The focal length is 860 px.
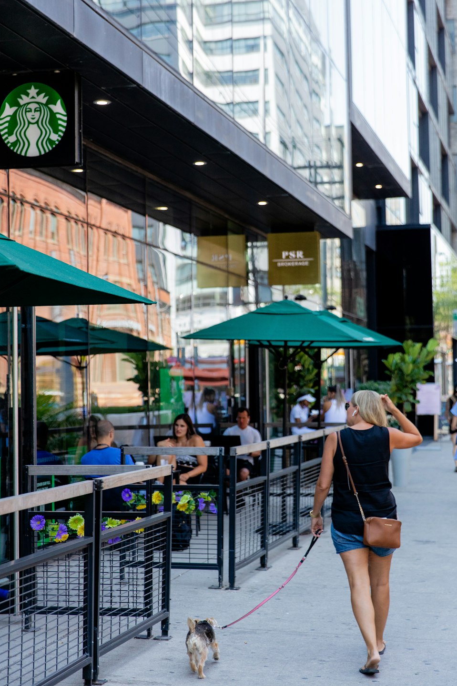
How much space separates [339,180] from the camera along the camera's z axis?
17.2 m

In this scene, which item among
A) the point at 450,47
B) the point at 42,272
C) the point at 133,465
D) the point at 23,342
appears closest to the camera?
the point at 42,272

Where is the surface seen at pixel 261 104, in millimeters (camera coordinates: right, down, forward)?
(509, -3644, 13158)

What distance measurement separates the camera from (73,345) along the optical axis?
1030 cm

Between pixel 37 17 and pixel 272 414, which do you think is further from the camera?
pixel 272 414

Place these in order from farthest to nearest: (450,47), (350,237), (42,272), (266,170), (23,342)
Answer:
1. (450,47)
2. (350,237)
3. (266,170)
4. (23,342)
5. (42,272)

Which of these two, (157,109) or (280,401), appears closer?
(157,109)

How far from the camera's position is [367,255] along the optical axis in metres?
30.8

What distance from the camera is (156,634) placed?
21.3ft

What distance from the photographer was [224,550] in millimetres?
9456

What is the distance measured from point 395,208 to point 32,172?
85.5 ft

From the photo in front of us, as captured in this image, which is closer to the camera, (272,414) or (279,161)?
(279,161)

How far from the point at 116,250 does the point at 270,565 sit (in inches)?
196

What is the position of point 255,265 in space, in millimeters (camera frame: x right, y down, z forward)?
(570, -1648, 18402)

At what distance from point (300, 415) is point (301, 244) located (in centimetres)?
395

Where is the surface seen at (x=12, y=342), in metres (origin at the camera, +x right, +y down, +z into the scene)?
(-2.13, 0.00, 8.50)

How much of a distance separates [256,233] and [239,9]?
243 inches

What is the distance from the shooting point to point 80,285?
5393 mm

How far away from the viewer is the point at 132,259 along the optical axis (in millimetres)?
12424

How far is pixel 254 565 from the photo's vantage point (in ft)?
29.9

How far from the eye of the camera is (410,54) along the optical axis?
32651 mm

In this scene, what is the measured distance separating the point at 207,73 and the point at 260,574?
6.23 m

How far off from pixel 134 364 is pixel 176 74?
4.51 m
